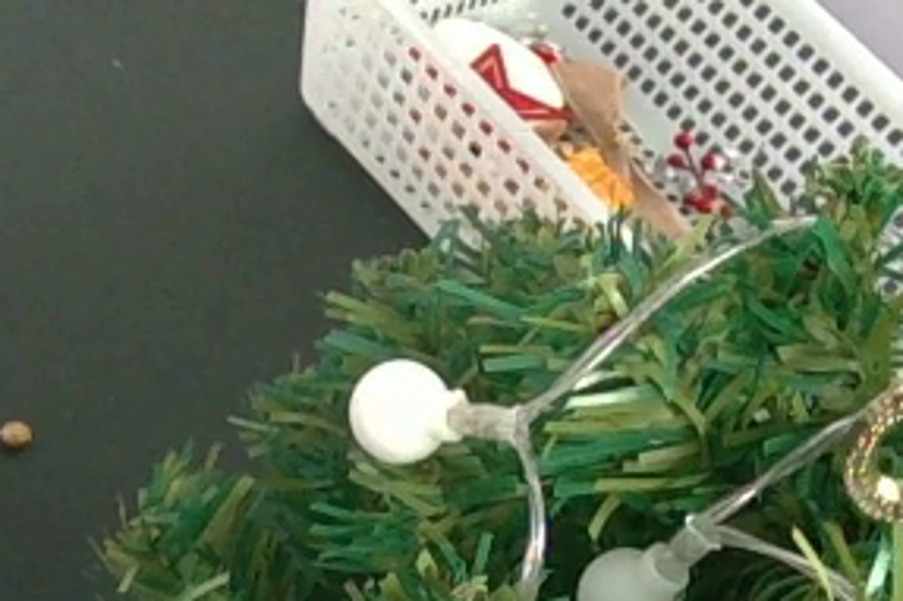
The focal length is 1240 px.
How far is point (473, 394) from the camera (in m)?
0.189
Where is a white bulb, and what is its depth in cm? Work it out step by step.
Position in the image: (401, 407)
Endpoints: (358, 382), (442, 443)
Span in pixels = sqrt((442 - 358)**2 + (443 - 382)**2) = 104 px
Real span ~ 1.5 cm
Distance from the camera = focal length * real span / span in pixels = 1240 * 1.5 / 104 = 17.9 cm
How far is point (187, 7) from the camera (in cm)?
57.7
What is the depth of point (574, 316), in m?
0.178
